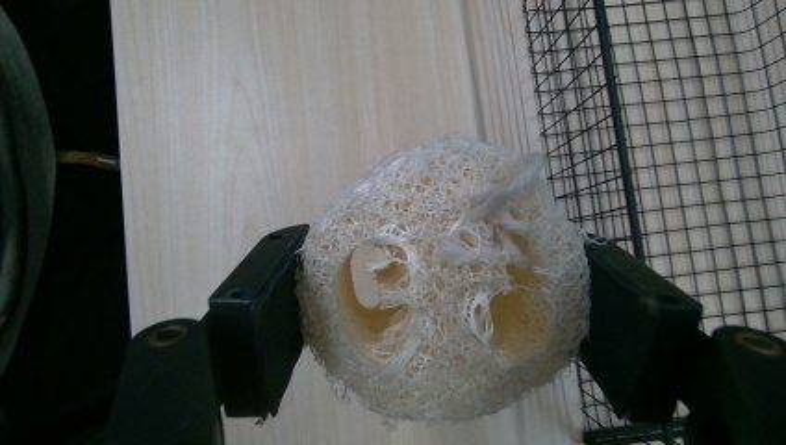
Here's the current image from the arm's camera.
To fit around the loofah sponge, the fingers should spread 2.2 inches.
